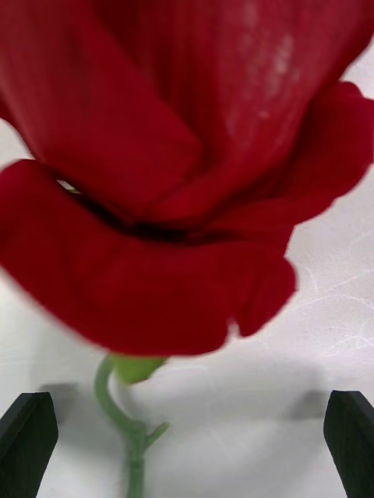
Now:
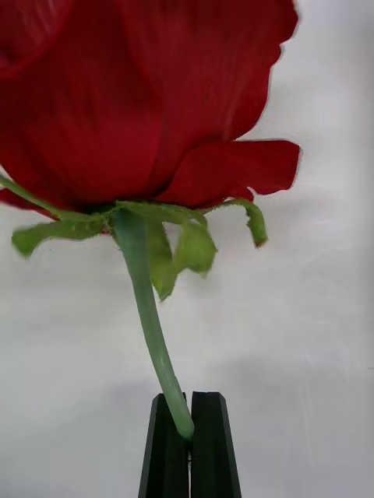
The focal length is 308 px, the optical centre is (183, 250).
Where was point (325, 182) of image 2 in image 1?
out of view
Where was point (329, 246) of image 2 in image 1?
out of view
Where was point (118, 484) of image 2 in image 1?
out of view
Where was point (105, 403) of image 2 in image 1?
[187, 458]
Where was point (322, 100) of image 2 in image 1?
out of view
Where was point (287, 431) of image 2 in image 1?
out of view
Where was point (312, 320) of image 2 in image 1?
out of view
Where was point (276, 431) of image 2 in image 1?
out of view
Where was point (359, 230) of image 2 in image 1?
out of view
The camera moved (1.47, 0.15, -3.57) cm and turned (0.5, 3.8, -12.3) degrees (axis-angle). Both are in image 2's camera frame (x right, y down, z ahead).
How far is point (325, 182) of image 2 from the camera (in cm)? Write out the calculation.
Match in image 1: out of view, so can't triangulate
Depth by eye: about 13.1 cm
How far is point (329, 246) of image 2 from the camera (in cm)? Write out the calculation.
Match in image 1: out of view, so can't triangulate
Depth by eye: about 13.5 cm
